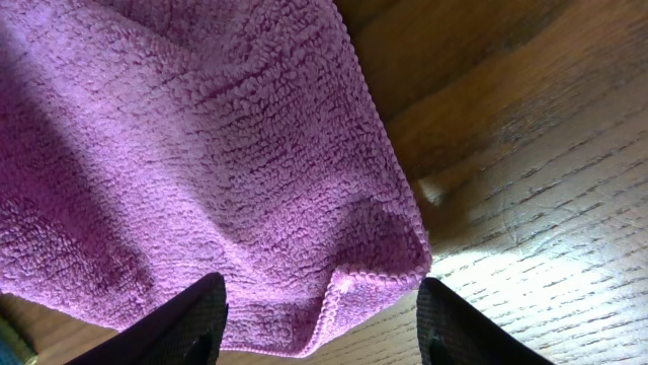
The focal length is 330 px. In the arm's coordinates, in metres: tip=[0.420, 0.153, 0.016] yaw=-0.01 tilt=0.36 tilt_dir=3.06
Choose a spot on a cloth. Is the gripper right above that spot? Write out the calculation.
Cloth: pixel (198, 162)
Where the gripper would land: (325, 292)
Error right in the picture ≈ -0.040 m
Error up in the picture ≈ 0.036 m
Picture right, in the arm's axes = (cos(yaw), sin(yaw)) = (cos(-0.01), sin(-0.01)) = (1.000, -0.010)
Picture up, in the arm's axes = (-sin(yaw), cos(yaw)) = (0.010, 1.000)
Move = error right × picture right + error up × picture up = -0.040 × (1.000, -0.010) + 0.036 × (0.010, 1.000) = (-0.040, 0.036) m
Goal = tip + move = (0.420, 0.153) + (-0.040, 0.036) = (0.380, 0.189) m
Distance to move = √((-0.040)² + 0.036²) = 0.054 m
Lined up (within 0.02 m)? 0.054 ≥ 0.02, so no
